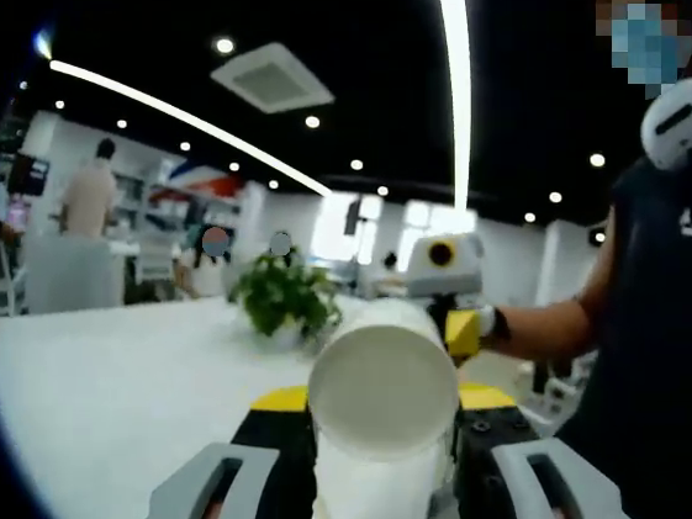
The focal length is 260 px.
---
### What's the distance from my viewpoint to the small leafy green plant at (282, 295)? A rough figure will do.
Close to 0.8 m.

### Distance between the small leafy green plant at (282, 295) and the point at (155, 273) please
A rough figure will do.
~2.4 m

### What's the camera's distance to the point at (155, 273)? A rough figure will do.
It's 2.3 m away.

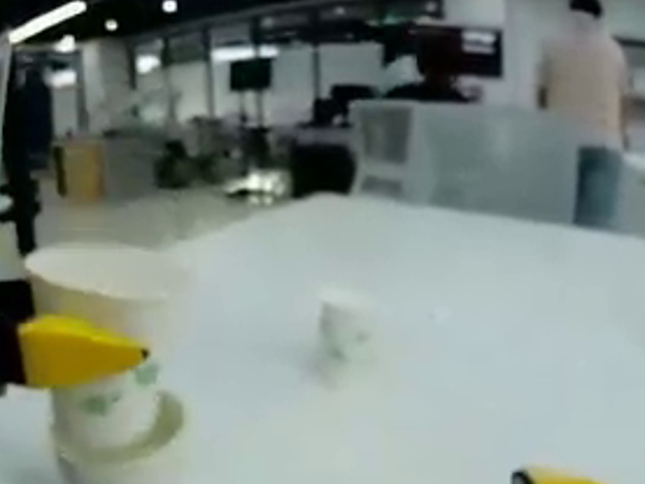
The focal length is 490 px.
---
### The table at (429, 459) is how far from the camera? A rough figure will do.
About 0.3 m from the camera.

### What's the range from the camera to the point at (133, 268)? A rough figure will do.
0.2 m, roughly.

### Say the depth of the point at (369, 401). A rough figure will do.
Maybe 0.4 m.

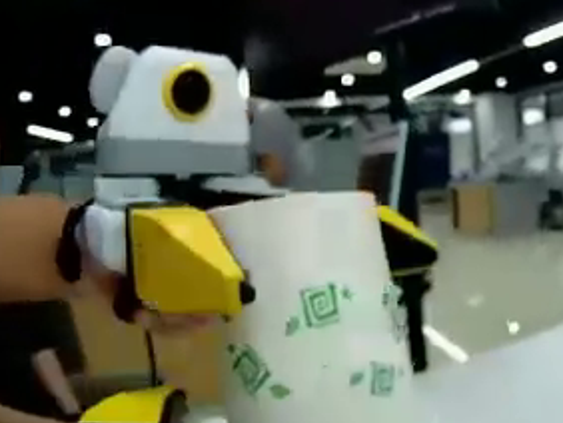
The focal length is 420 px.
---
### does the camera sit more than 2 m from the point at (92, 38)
Yes

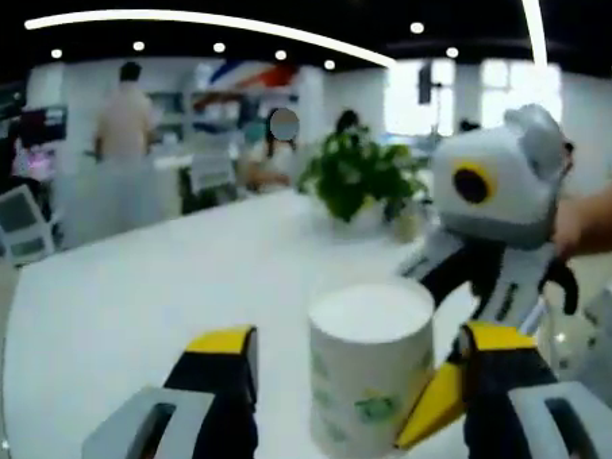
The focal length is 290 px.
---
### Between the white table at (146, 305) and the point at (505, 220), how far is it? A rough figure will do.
About 0.7 m apart.

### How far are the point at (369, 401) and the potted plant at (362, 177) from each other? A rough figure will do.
I get 0.7 m.

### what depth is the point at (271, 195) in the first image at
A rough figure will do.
That's 6.8 m.

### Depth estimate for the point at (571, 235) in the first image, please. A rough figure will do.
Somewhere near 3.8 m.

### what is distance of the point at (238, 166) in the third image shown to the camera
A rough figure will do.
Somewhere near 0.2 m.

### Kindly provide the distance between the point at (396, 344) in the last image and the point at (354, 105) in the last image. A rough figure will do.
Roughly 6.6 m in a straight line.

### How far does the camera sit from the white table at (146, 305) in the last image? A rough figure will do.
It's about 0.6 m away.

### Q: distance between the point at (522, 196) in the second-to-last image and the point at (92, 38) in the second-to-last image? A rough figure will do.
It comes to 5.6 m.

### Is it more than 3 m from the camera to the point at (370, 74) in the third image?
Yes

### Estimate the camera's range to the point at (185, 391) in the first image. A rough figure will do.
Looks like 0.5 m.

